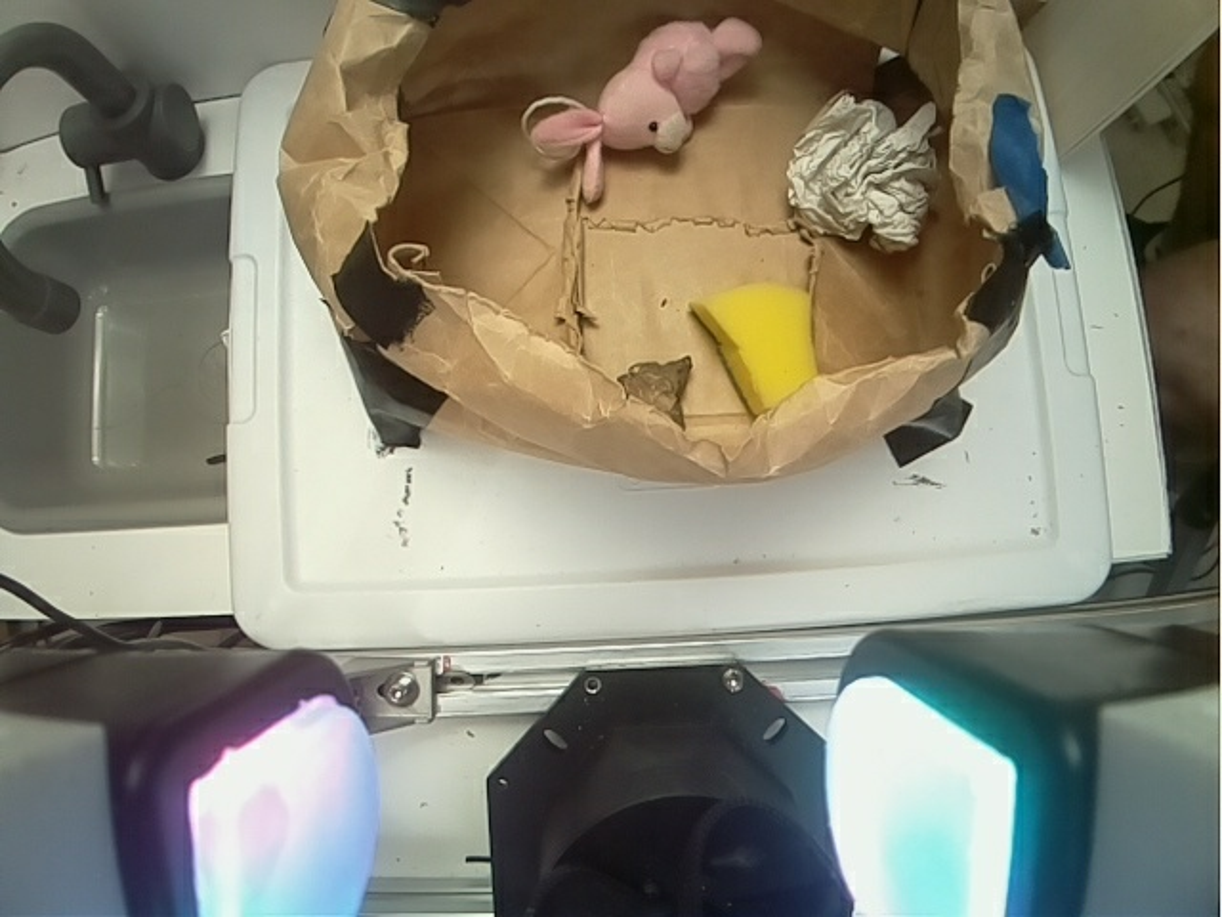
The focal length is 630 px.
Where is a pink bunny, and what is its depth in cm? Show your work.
Pixel: (680, 65)
Edge pixels: (555, 158), (757, 33)
Size in pixels = √((757 − 555)² + (158 − 33)²) = 238 px
Real size ≈ 10.5 cm
Distance = focal length × real size / size in pixels = 630 × 10.5 / 238 = 27.8 cm
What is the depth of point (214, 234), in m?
0.319
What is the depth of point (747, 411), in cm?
27.7
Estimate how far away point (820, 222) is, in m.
0.280
